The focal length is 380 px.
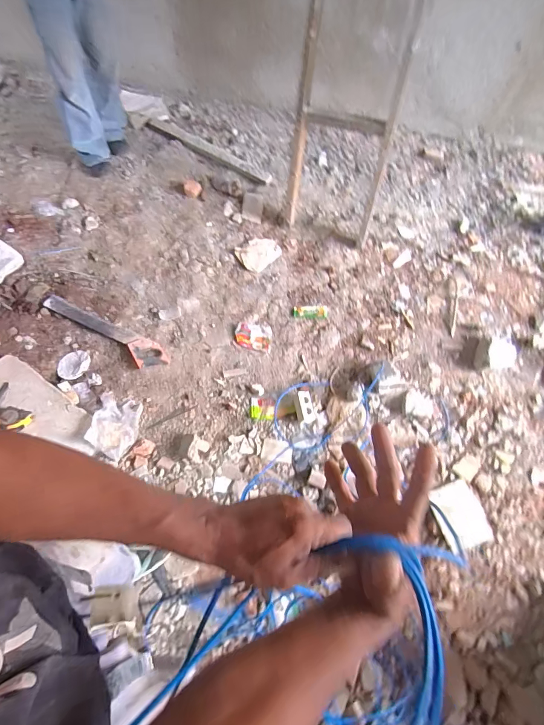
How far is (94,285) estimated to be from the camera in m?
1.61

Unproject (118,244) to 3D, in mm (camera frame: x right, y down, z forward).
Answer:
(-703, -537, 1743)

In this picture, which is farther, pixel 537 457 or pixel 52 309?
pixel 52 309

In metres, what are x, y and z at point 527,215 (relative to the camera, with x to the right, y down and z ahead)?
(1.236, -0.712, 1.847)

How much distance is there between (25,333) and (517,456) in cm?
183.9

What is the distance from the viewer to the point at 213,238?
69.94 inches

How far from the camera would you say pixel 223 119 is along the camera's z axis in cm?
209.9

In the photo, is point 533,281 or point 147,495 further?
point 533,281

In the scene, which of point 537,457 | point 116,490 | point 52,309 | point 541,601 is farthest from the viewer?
point 52,309

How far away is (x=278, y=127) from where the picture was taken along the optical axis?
6.898 ft

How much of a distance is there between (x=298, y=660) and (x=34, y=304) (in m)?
1.56

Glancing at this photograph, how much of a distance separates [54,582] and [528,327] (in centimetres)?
177.4

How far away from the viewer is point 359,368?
1.55 meters

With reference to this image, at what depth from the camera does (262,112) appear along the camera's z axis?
2.08m

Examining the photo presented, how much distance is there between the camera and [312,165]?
79.72 inches

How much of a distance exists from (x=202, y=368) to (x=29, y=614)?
119.4 cm

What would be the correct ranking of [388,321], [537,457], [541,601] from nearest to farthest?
[541,601] → [537,457] → [388,321]

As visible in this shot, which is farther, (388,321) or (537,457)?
(388,321)

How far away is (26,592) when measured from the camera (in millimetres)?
355

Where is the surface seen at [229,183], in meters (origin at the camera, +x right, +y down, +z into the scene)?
(-0.218, -0.916, 1.950)

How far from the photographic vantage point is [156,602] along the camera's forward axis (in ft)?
3.64

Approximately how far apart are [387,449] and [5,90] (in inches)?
102.87

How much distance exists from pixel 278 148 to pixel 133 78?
88.0 cm
